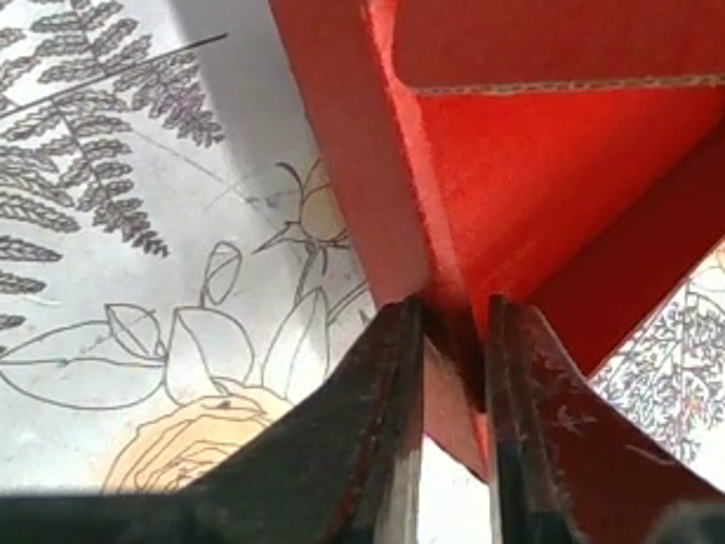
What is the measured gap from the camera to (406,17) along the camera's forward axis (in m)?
0.125

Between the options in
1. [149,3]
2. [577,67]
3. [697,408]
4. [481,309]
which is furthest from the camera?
[697,408]

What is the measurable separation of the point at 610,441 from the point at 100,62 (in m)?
0.095

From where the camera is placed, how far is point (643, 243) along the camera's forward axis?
0.196 meters

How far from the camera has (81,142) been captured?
150 mm

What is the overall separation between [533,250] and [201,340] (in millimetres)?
62

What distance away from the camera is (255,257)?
16.9 centimetres

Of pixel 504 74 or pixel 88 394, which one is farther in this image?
pixel 88 394

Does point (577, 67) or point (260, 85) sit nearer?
point (577, 67)

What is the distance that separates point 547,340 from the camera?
0.122 metres

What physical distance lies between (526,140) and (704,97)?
5.6 cm

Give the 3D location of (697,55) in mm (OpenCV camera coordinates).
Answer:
(31, -20, 89)

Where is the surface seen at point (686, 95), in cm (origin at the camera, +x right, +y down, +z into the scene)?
(6.8, -3.7, 20.4)

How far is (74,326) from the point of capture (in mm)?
156

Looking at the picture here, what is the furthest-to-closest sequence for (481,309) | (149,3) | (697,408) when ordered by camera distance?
(697,408) → (481,309) → (149,3)

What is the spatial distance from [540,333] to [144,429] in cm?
7.1

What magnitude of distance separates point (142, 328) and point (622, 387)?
11.4 centimetres

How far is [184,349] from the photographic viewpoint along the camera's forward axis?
0.167m

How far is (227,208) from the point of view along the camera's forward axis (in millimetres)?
165

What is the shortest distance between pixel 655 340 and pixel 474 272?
0.072 m

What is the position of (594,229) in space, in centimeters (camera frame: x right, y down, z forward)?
(4.6, -0.8, 19.7)

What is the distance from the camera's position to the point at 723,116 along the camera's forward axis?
0.708 feet
